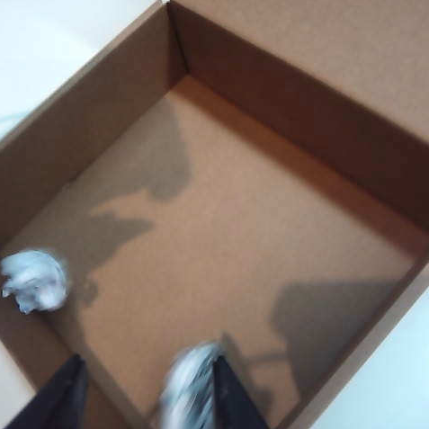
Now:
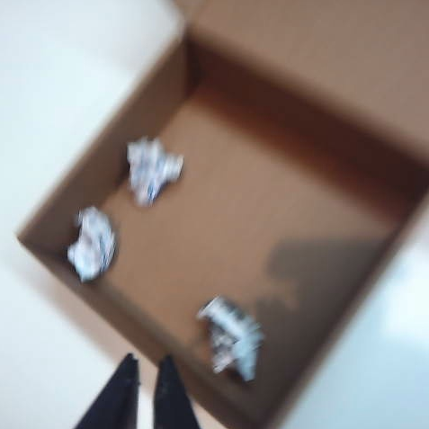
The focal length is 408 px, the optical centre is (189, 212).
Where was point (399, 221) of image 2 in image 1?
[420, 252]
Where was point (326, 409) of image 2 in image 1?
out of view
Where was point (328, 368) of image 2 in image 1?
out of view
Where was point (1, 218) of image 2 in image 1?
out of view
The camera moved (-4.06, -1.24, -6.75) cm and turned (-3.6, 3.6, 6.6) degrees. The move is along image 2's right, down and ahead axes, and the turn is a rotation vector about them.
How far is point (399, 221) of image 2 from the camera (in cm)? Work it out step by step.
Match in image 1: (420, 252)
Lens distortion: small
Corrected for the turn = (420, 252) rotated by (3.6, -3.6, -6.6) degrees = (388, 201)
Shift in y = 201 − 221 = -20 px
Pixels from centre = 201 − 212 = -11 px
Depth = (focal length × move down − pixels from centre × move ahead) / shift = (408 × (-1.24) − (-11) × (-6.75)) / (-20) = (-505.92 − 74.25) / (-20) = -580.17 / (-20) = 29.0 cm
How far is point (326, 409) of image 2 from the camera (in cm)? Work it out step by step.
Match in image 1: out of view, so can't triangulate
Depth by eye ≈ 27.1 cm
